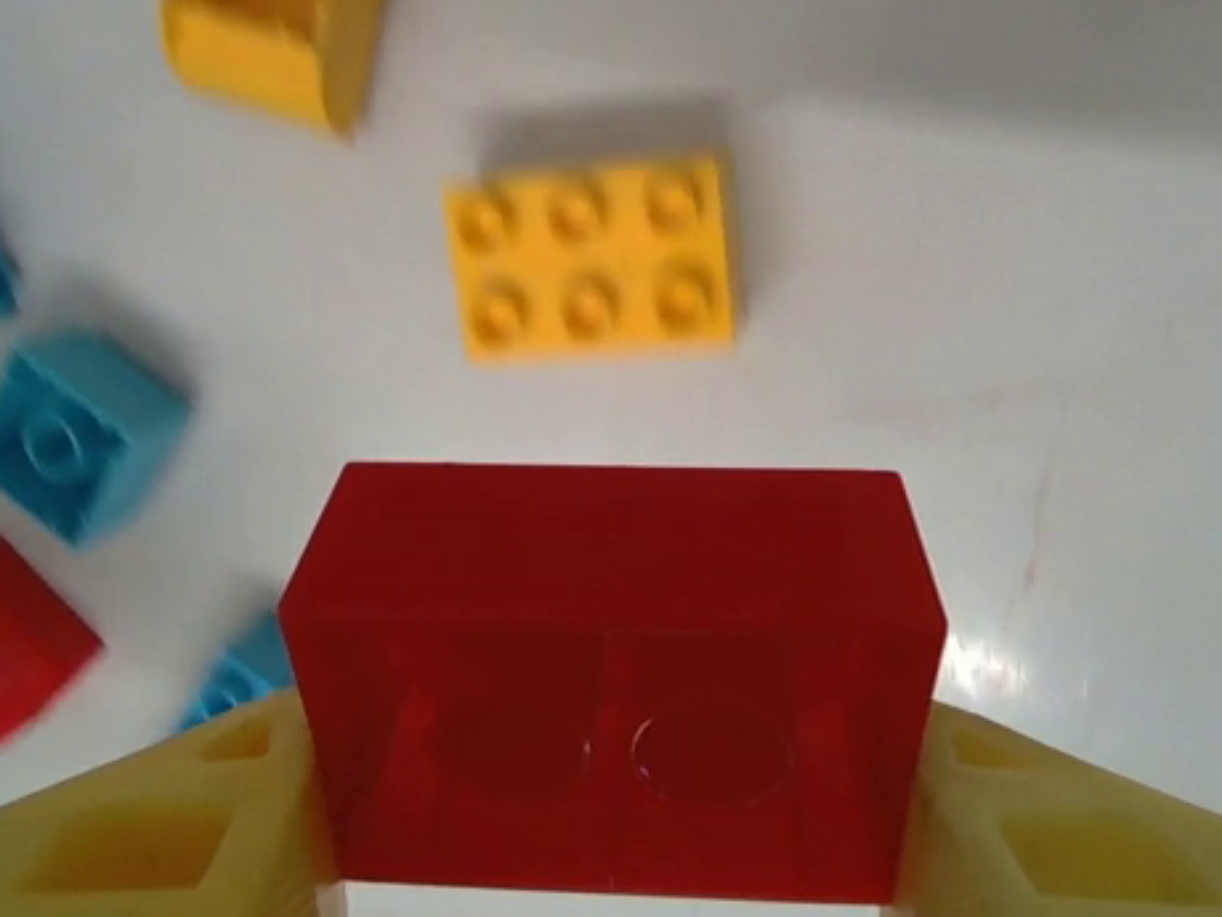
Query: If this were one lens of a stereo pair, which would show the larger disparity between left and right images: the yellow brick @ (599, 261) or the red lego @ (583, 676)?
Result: the red lego
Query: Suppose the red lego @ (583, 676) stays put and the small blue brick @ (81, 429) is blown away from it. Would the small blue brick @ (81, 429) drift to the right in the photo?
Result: no
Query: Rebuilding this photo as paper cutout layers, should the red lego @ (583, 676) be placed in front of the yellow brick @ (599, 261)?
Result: yes
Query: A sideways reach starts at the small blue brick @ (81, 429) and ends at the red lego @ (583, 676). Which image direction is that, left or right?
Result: right
